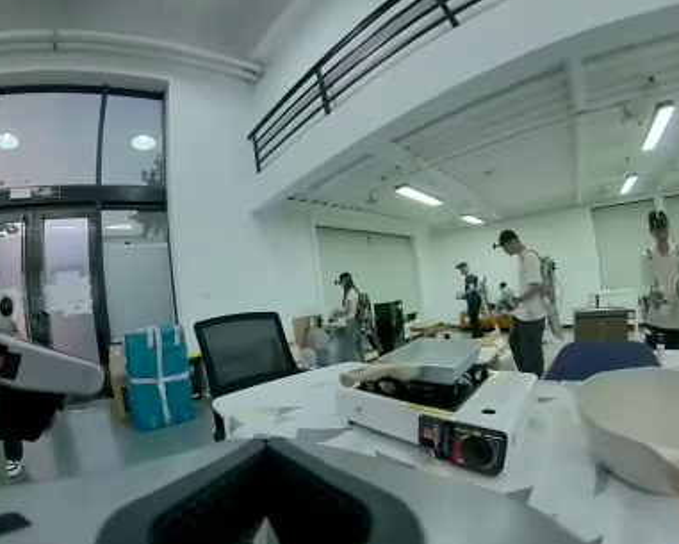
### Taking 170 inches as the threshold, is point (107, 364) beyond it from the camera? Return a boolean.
false

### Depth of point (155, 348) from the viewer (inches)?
I'd estimate 70.6 inches.

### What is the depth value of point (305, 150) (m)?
Approximately 2.865 metres.

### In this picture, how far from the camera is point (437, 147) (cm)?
Estimated at 318.1 centimetres.

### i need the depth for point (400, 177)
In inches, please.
That's 156.5 inches.

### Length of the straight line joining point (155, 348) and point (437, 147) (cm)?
I'd say 367.7 centimetres.

